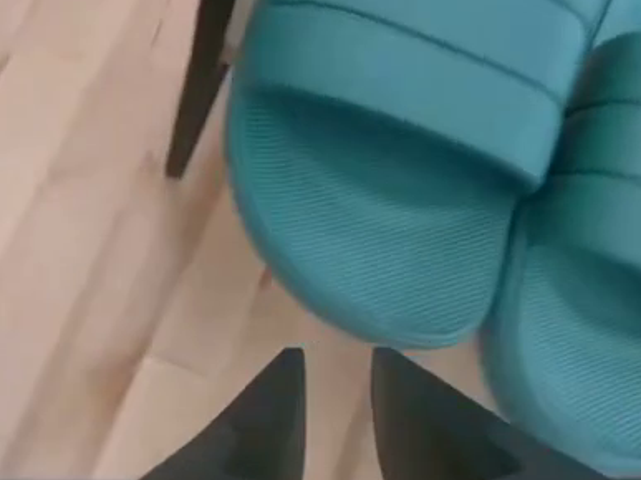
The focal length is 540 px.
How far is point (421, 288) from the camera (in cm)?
16.3
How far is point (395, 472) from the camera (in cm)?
9.1
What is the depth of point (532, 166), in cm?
15.0
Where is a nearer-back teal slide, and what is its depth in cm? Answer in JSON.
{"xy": [406, 72], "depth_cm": 14.1}
